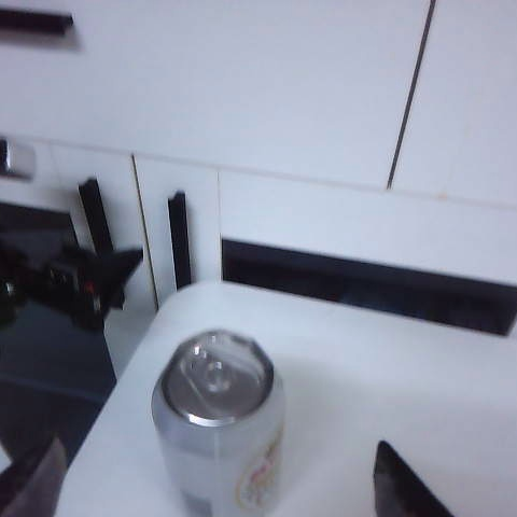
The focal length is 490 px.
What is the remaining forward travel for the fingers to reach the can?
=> 9.2 cm.
